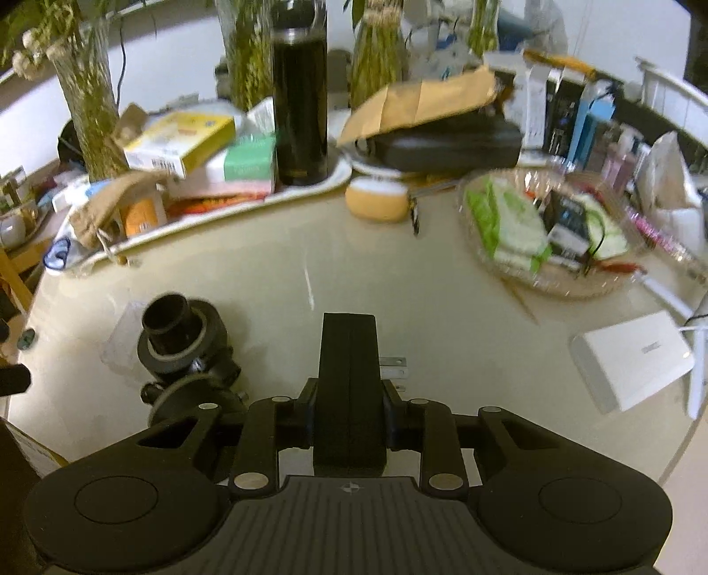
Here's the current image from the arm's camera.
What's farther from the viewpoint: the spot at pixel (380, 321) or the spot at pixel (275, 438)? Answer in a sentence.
That would be the spot at pixel (380, 321).

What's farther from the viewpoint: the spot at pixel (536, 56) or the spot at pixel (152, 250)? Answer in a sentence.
That would be the spot at pixel (536, 56).

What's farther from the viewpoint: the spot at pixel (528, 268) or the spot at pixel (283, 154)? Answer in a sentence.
That would be the spot at pixel (283, 154).

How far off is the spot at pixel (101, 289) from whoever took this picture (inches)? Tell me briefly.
Roughly 11.5 inches from the viewpoint.

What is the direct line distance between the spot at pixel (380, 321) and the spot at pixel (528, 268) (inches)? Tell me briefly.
About 6.1 inches, straight-line.

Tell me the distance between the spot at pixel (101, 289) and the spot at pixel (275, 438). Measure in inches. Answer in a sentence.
I'd say 13.3 inches.

